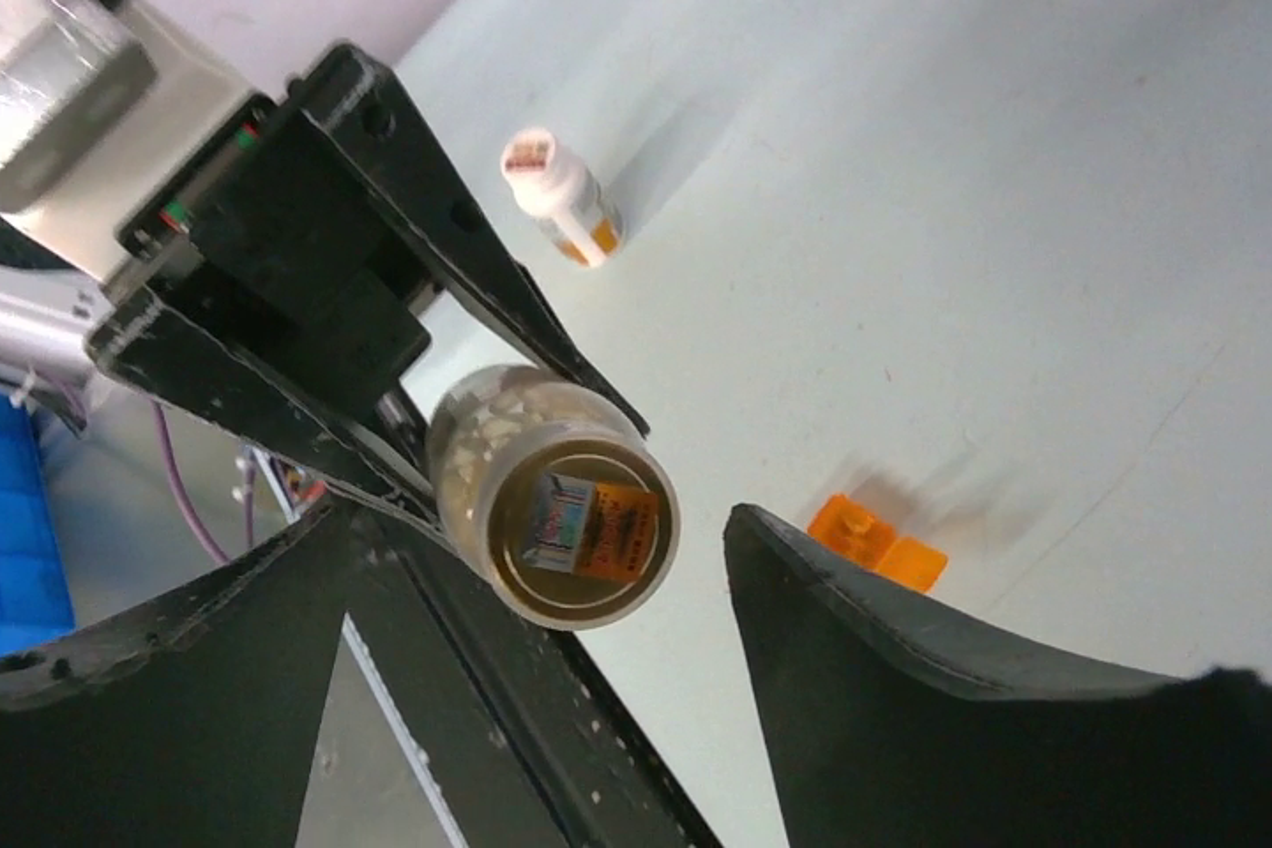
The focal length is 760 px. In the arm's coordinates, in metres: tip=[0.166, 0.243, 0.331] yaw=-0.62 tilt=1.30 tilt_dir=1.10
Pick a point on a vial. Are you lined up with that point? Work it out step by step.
Vial: pixel (559, 193)
Going straight down, the gripper lands at: (538, 514)
Gap right in the picture ≈ -0.102 m (measured parallel to the ground, though from here the point appears right of the landing spot)
Gap up in the picture ≈ 0.274 m
Picture right, in the arm's axes = (cos(yaw), sin(yaw)) = (cos(-0.62), sin(-0.62)) = (0.814, -0.581)
Picture up, in the arm's axes = (-sin(yaw), cos(yaw)) = (0.581, 0.814)
Move = gap right × picture right + gap up × picture up = -0.102 × (0.814, -0.581) + 0.274 × (0.581, 0.814) = (0.076, 0.282) m
New position = tip + move = (0.166, 0.243) + (0.076, 0.282) = (0.242, 0.525) m
Distance to move = √(0.076² + 0.282²) = 0.292 m
Lined up (within 0.02 m)? 0.292 ≥ 0.02, so no
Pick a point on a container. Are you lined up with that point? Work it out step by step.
Container: pixel (553, 490)
Going straight down, the gripper lands at: (538, 514)
Gap right in the picture ≈ 0.007 m
Gap up in the picture ≈ 0.002 m
Picture right, in the arm's axes = (cos(yaw), sin(yaw)) = (cos(-0.62), sin(-0.62)) = (0.814, -0.581)
Picture up, in the arm's axes = (-sin(yaw), cos(yaw)) = (0.581, 0.814)
Move = gap right × picture right + gap up × picture up = 0.007 × (0.814, -0.581) + 0.002 × (0.581, 0.814) = (0.007, -0.002) m
New position = tip + move = (0.166, 0.243) + (0.007, -0.002) = (0.173, 0.241) m
Distance to move = √(0.007² + (-0.002)²) = 0.007 m
Lined up (within 0.02 m)? 0.007 < 0.02, so yes
